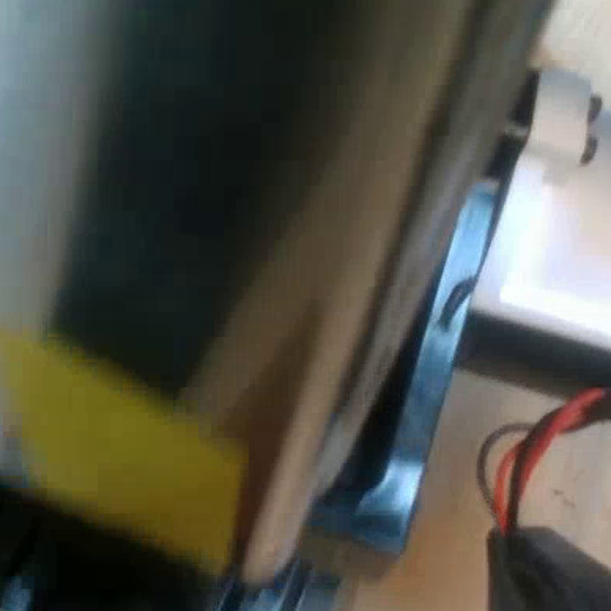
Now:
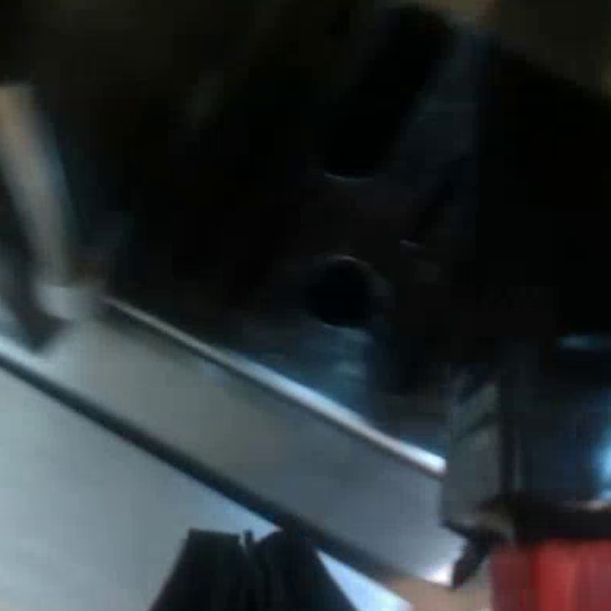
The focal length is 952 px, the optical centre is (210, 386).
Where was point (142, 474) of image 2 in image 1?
out of view
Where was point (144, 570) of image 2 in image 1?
out of view
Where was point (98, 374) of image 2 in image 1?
out of view
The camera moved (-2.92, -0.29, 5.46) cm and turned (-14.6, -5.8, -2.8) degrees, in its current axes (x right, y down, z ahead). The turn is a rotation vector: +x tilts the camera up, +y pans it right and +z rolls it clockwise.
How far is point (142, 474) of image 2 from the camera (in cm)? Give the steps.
Same point in image 1: out of view, so can't triangulate
Depth ≈ 22.9 cm
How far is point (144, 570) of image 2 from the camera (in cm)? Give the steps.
Same point in image 1: out of view, so can't triangulate
Depth ≈ 22.4 cm
